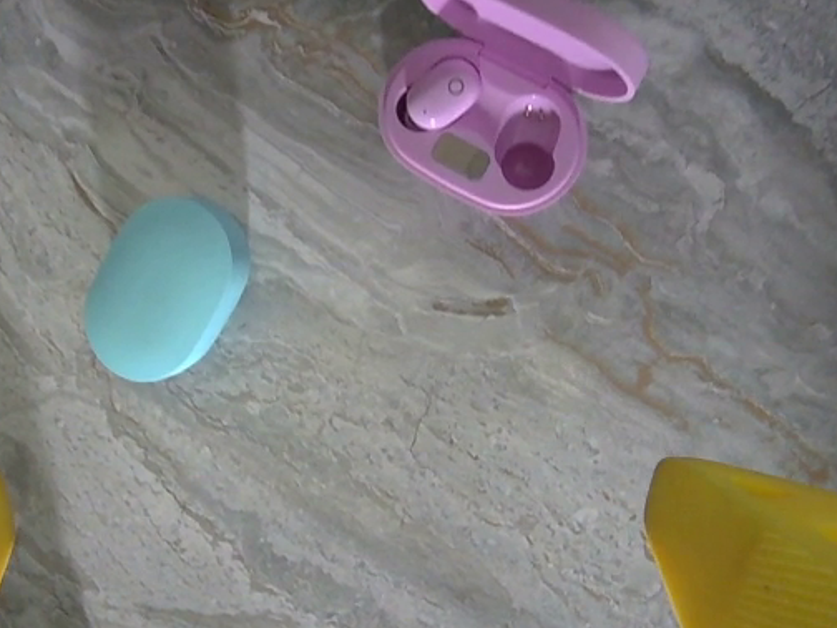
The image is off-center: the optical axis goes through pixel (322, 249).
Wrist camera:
From the spot where the gripper fingertips meet, where is the seated pink bud? I want three numbers in inches, along the camera axes x right, y down, z forward.
[1.2, -3.0, 3.2]

